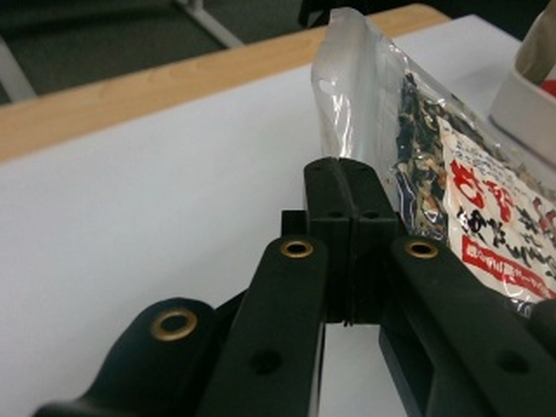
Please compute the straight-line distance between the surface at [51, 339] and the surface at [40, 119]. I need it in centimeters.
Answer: The distance is about 16.9 centimeters.
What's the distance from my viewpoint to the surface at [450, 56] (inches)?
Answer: Estimated at 16.0 inches.
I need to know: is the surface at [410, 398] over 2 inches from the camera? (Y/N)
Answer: Y
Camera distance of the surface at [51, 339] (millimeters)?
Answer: Maybe 172 millimeters.
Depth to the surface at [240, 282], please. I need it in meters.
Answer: Somewhere near 0.200 meters.
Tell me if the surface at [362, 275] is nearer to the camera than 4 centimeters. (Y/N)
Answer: N
